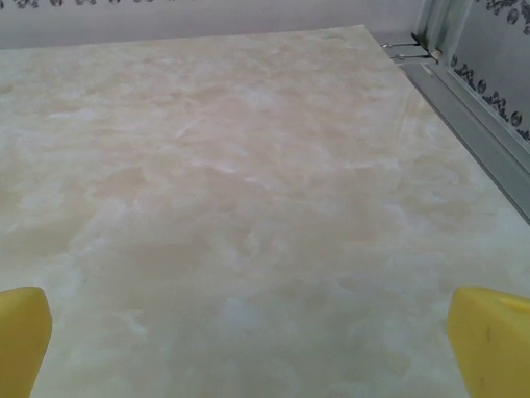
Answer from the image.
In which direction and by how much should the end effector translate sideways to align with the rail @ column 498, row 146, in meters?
right by 0.207 m
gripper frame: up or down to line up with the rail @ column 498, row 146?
down
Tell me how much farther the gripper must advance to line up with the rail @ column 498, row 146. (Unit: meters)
0.235 m
